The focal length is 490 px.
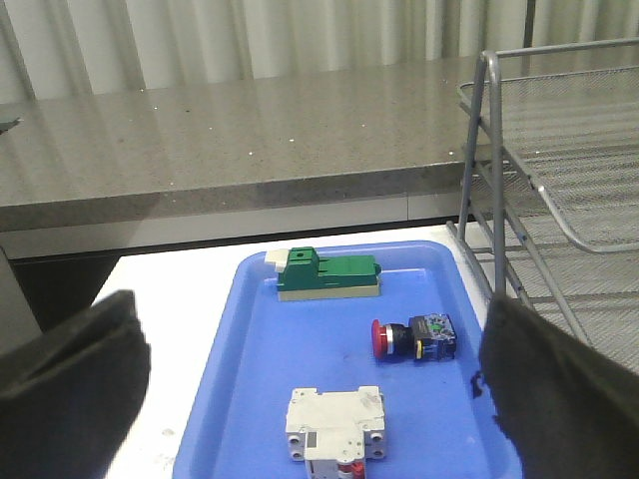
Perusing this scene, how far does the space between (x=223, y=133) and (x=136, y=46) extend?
19.47 inches

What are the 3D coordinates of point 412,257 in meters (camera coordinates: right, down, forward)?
(0.113, 0.050, 0.599)

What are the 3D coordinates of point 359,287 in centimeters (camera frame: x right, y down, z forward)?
(4.6, 8.1, 56.2)

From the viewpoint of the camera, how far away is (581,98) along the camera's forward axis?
618mm

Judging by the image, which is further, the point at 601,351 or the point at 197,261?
the point at 197,261

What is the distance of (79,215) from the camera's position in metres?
0.685

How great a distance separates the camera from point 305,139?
2.619ft

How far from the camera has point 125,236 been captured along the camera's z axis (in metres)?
0.707

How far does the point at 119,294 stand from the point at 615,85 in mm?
690

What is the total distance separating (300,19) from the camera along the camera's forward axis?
115.5cm

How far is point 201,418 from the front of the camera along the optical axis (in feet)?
1.341

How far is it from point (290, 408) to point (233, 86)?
91.5 cm

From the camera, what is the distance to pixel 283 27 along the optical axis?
1150mm

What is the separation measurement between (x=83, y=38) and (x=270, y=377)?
3.354 ft

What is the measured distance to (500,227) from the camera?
0.455m

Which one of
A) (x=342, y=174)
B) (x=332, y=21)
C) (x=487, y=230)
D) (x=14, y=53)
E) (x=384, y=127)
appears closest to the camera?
(x=487, y=230)

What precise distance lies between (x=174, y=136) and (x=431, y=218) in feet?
1.571

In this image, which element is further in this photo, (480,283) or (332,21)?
(332,21)

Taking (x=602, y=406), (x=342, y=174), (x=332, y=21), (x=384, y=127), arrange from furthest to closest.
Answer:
(x=332, y=21) → (x=384, y=127) → (x=342, y=174) → (x=602, y=406)

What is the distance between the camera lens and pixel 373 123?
2.732ft

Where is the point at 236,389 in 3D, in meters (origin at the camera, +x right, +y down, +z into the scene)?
(-0.079, 0.163, 0.464)

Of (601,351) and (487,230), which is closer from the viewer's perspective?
(601,351)

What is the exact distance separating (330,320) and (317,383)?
8.8 centimetres
